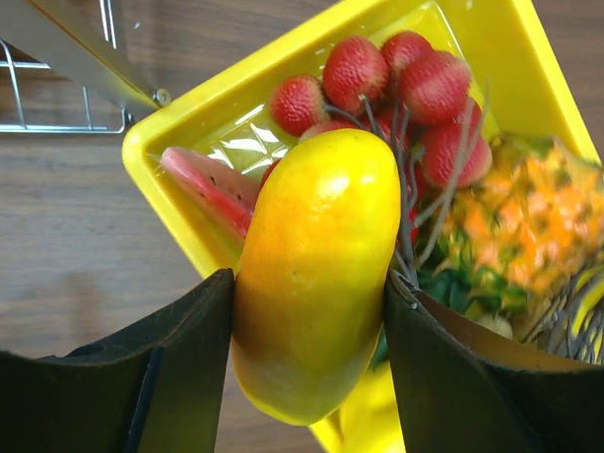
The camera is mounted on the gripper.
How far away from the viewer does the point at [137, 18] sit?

25.4cm

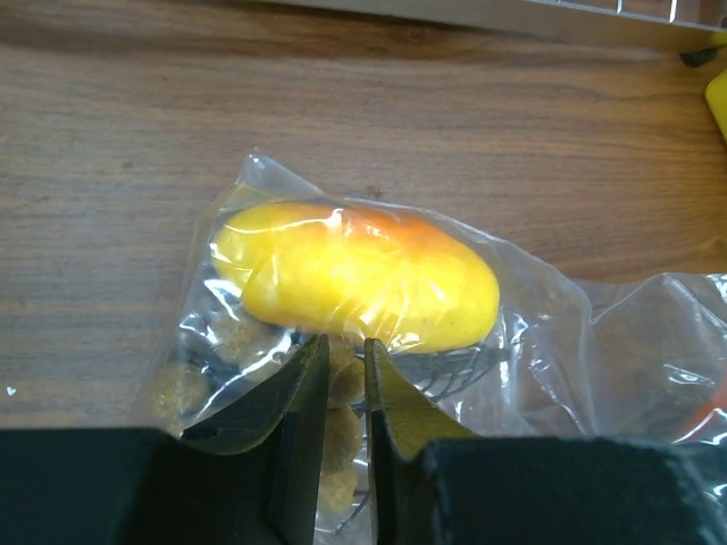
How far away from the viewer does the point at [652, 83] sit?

25.7cm

